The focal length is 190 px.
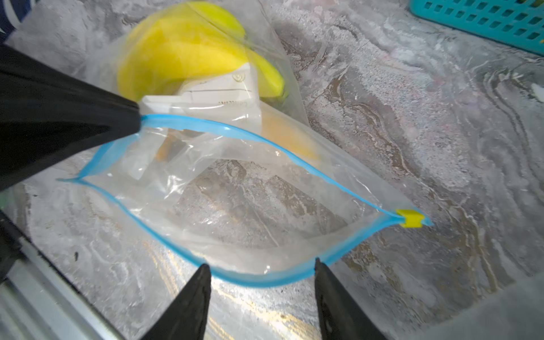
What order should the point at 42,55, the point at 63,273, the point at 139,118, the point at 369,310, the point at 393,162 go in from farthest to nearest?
the point at 42,55, the point at 63,273, the point at 393,162, the point at 369,310, the point at 139,118

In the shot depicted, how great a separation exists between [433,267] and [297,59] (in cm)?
25.4

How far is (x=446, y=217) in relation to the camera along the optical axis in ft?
0.581

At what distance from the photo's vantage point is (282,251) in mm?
193

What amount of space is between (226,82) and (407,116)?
19.5cm

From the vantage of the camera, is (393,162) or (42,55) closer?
(393,162)

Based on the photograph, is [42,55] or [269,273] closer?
[269,273]

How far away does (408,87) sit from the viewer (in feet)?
0.708

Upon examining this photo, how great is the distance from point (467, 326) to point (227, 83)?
27.5cm

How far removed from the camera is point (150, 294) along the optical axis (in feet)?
0.666

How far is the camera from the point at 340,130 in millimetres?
215

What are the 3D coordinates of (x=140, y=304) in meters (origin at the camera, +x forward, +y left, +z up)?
(0.202, 0.132, -0.138)

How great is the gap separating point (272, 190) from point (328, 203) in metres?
0.061

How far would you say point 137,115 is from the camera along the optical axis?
0.381 feet

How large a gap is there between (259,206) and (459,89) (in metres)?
0.248

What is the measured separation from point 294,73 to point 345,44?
2.93 inches

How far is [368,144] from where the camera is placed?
20.6cm

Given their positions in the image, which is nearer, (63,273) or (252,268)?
(252,268)

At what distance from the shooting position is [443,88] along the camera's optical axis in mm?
209

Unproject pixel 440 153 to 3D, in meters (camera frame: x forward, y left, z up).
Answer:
(0.192, -0.179, 0.012)

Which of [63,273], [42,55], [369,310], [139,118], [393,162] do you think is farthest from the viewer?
[42,55]

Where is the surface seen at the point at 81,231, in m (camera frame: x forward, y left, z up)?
(0.238, 0.228, -0.076)

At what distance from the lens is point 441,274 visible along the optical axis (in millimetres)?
167
